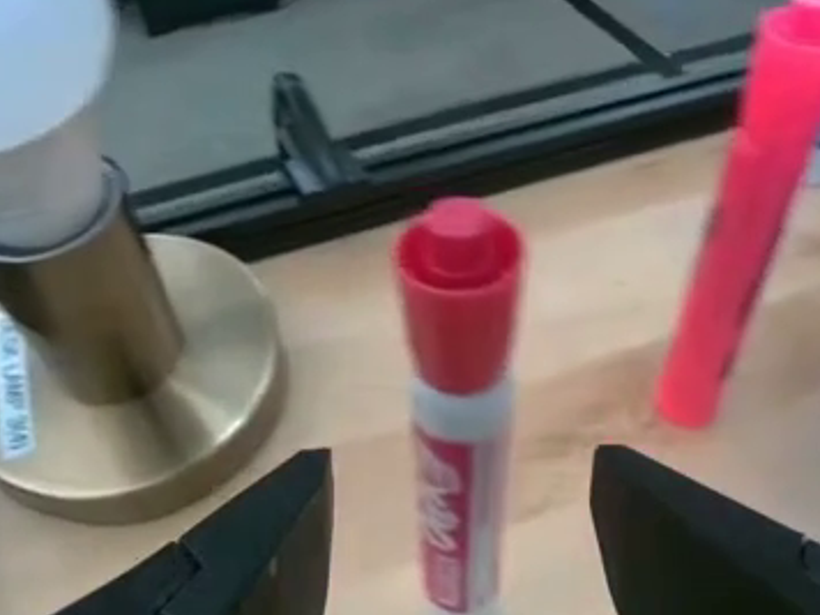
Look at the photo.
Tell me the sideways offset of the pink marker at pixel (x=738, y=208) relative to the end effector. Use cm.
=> Right 6.4 centimetres.
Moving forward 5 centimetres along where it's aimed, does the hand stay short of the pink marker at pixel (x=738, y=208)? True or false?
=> True.
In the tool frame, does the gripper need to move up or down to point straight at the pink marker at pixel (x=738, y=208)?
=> Up.
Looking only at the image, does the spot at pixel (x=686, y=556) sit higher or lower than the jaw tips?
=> Lower.
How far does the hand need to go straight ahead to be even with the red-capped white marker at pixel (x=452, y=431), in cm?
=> 1.0 centimetres.
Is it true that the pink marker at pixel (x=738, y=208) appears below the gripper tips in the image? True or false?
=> False.
